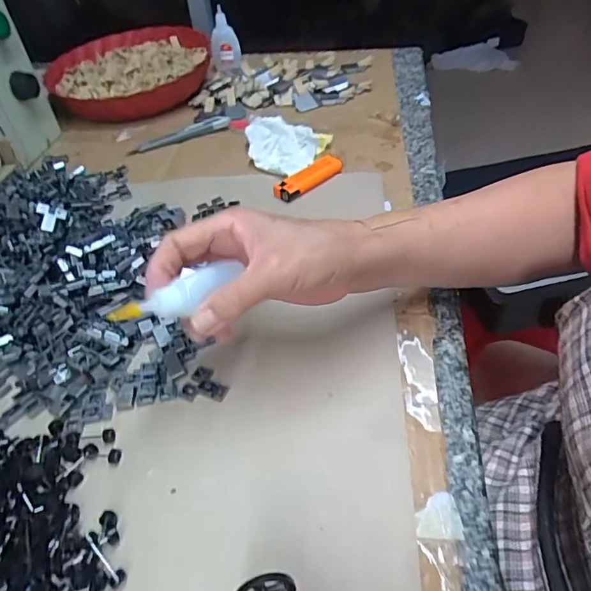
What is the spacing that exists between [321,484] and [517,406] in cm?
21.5

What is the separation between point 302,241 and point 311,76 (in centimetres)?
48.0

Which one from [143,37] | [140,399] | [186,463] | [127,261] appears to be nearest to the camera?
[186,463]

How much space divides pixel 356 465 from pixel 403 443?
0.03 metres

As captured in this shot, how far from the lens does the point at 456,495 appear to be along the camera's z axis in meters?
0.28

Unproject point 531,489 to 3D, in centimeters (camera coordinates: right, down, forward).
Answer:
(15.5, 12.7, 31.2)

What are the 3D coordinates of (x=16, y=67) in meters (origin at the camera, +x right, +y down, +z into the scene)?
(-0.321, -0.262, 0.549)

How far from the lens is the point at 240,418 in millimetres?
311

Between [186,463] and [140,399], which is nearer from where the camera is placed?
[186,463]

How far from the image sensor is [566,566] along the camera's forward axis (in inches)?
10.35

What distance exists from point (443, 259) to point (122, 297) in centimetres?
25.2

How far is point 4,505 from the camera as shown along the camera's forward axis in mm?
261

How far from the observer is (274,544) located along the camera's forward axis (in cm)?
26.0

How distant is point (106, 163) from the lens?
605 mm

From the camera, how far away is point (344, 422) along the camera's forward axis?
0.31 metres

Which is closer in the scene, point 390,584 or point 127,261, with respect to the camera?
point 390,584

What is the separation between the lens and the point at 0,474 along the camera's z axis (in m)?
0.28

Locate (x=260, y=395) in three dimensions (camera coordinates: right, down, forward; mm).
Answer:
(-24, 68, 323)

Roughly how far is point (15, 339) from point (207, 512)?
0.20 meters

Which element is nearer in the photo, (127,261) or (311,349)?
(311,349)

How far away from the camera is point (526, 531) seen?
0.30 m

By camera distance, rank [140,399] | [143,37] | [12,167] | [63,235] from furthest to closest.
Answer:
1. [143,37]
2. [12,167]
3. [63,235]
4. [140,399]

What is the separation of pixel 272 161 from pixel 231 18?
226.4 cm
